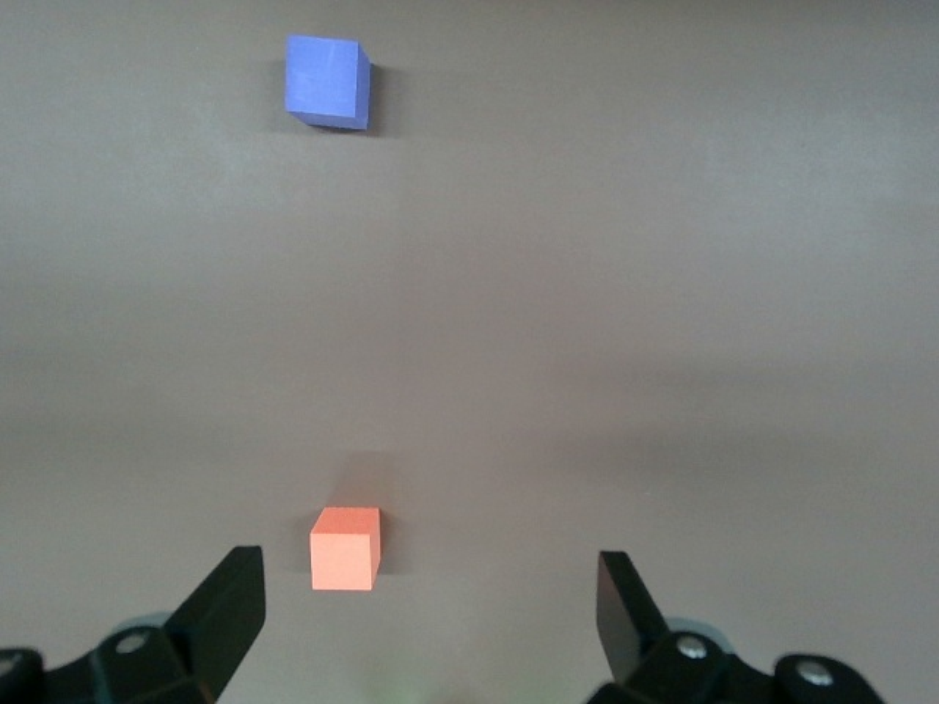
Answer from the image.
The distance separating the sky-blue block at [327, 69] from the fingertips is 17.2 inches.
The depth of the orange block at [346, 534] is 22.1 inches.
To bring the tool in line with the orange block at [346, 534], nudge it left.
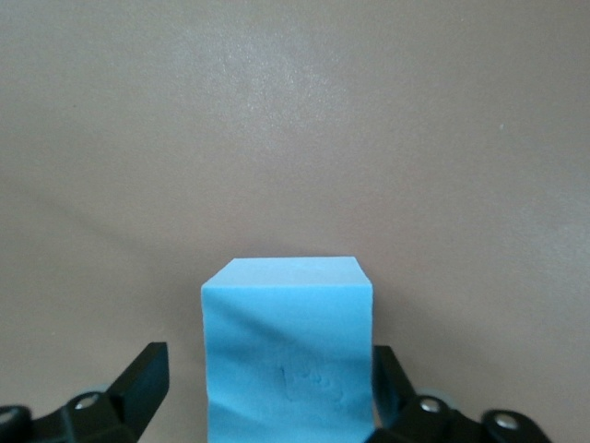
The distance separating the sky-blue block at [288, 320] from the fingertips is 2.0 inches.
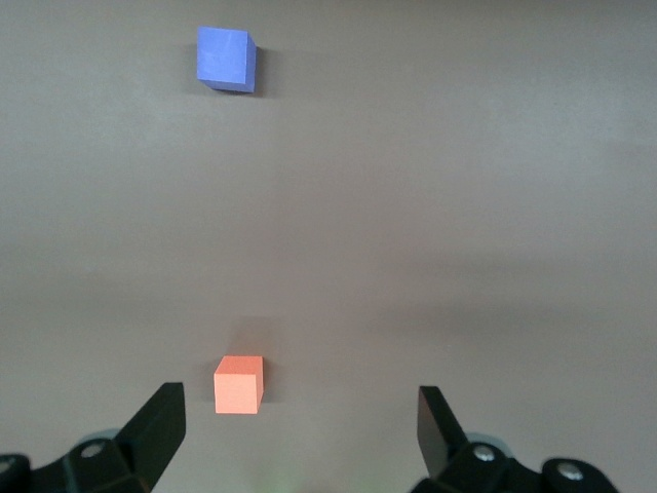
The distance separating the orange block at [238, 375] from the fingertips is 17.1 inches.
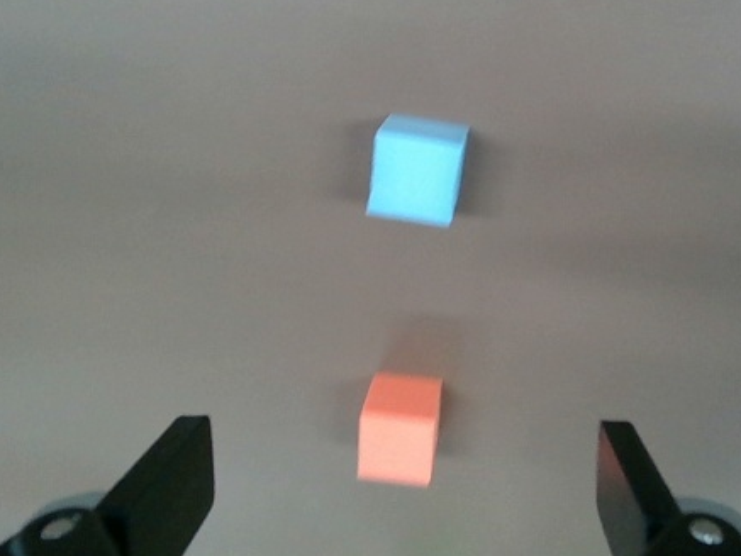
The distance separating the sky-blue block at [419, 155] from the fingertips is 11.9 inches.
